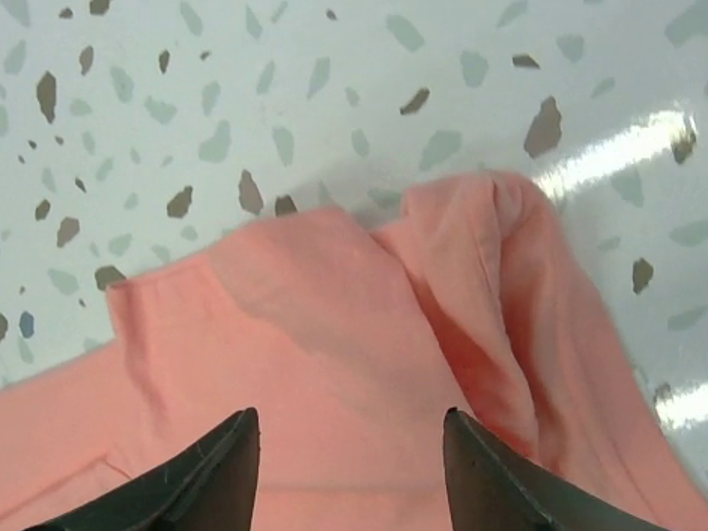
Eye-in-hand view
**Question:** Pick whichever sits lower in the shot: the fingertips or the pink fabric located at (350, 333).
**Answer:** The fingertips

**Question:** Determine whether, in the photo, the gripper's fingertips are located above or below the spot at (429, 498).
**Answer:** Above

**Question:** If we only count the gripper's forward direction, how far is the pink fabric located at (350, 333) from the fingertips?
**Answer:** Roughly 2.9 in

